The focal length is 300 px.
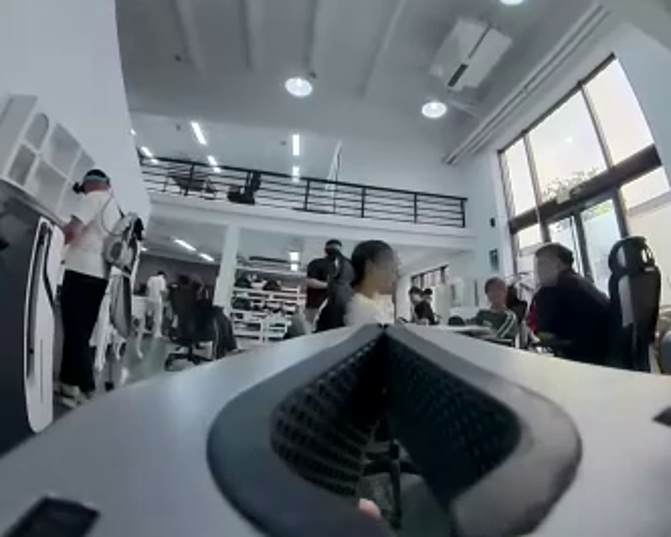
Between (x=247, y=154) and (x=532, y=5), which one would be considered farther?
(x=247, y=154)

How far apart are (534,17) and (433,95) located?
2756mm

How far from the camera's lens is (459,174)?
22.270ft

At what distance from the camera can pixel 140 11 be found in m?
4.005

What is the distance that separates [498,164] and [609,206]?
2.858m

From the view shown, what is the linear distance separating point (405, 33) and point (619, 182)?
14.807 feet

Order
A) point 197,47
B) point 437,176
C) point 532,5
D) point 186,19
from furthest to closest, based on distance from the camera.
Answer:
1. point 437,176
2. point 197,47
3. point 186,19
4. point 532,5

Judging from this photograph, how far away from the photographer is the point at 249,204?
19.786ft

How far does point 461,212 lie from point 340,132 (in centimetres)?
340.8

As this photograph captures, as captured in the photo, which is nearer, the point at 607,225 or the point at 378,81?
the point at 607,225

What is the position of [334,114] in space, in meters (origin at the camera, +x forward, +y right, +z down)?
(6.217, -0.091, -3.410)

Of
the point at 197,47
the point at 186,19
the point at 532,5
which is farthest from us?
the point at 197,47

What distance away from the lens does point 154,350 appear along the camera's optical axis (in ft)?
13.819

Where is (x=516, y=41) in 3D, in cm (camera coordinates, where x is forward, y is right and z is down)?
(395.3, 333.2, -406.3)

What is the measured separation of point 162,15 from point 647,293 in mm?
7444

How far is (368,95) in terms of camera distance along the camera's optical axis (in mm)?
6126

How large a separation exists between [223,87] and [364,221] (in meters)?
4.306

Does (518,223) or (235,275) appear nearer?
(518,223)

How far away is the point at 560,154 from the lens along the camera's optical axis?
418.0 centimetres

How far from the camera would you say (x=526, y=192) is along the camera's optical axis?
5147 millimetres

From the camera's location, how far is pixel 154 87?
5611mm

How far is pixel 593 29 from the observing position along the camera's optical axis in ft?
8.460

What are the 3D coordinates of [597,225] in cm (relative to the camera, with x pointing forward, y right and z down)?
(361.1, 389.4, -42.5)
